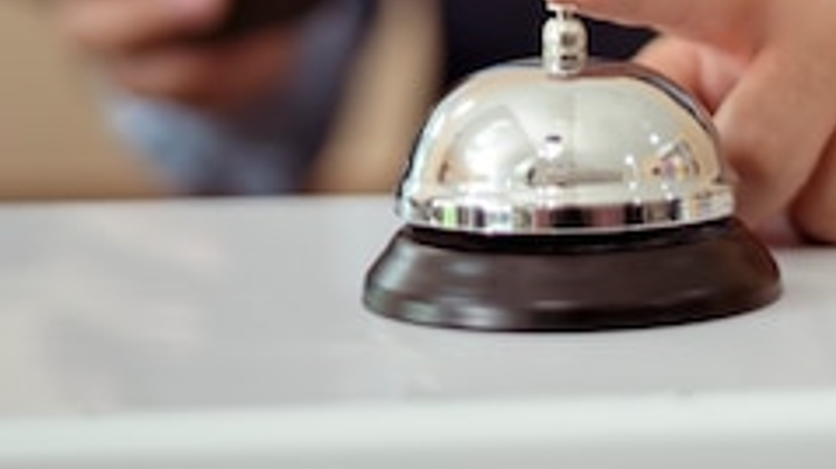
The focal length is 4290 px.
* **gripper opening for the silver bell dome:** 0.068 metres
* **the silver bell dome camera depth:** 0.947 metres
